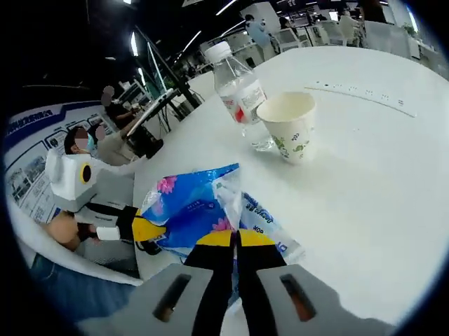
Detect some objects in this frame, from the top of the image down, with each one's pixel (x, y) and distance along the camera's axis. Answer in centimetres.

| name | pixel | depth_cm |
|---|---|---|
| clear plastic bottle | [239, 89] | 16.7 |
| white paper cup | [288, 117] | 14.1 |

